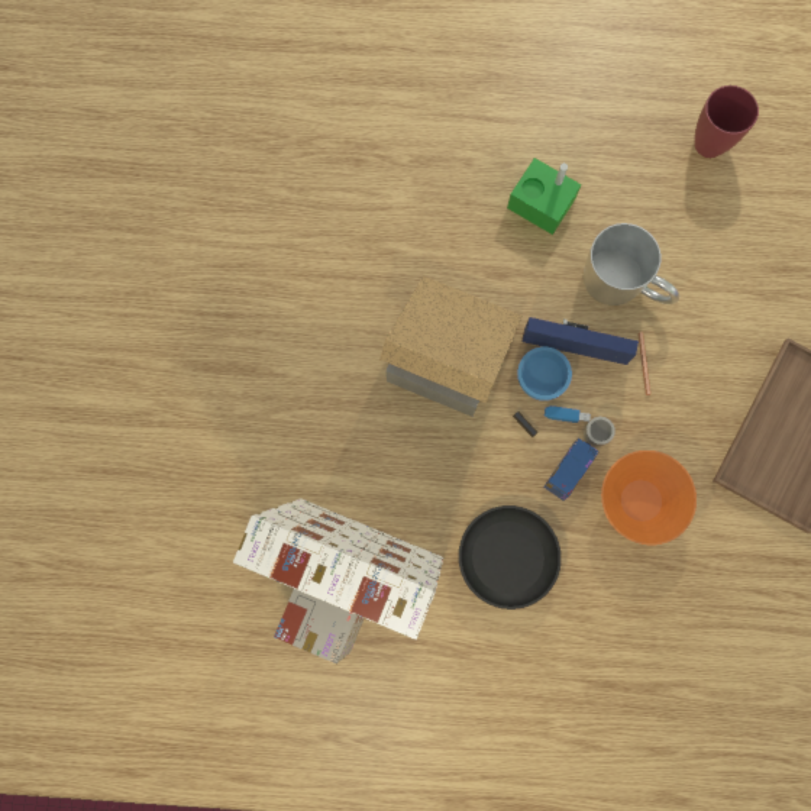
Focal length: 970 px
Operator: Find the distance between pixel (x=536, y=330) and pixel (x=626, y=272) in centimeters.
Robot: approximately 14.1 cm
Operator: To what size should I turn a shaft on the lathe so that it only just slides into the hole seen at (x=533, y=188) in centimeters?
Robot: approximately 2.5 cm
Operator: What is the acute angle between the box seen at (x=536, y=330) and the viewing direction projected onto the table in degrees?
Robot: approximately 77°
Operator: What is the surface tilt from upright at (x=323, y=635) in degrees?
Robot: approximately 90°
